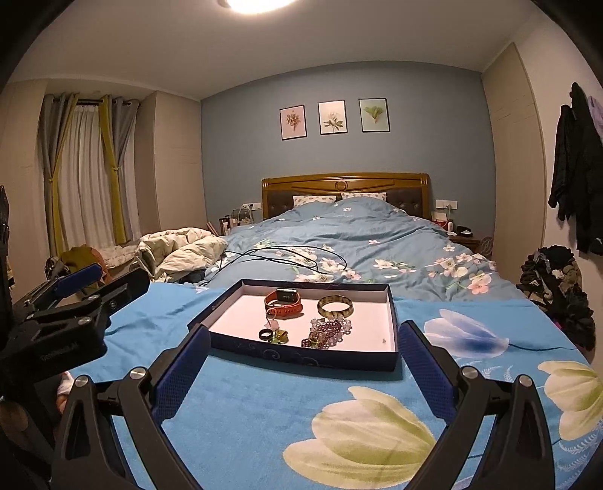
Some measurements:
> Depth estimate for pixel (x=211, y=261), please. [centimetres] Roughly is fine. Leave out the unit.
104
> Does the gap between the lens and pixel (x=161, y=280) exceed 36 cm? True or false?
True.
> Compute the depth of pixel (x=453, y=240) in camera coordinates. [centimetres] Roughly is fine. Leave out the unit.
180
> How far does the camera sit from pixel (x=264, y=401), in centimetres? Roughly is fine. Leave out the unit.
22
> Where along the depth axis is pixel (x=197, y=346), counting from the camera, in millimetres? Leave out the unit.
96
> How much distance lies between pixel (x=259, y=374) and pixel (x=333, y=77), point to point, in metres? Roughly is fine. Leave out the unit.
2.82
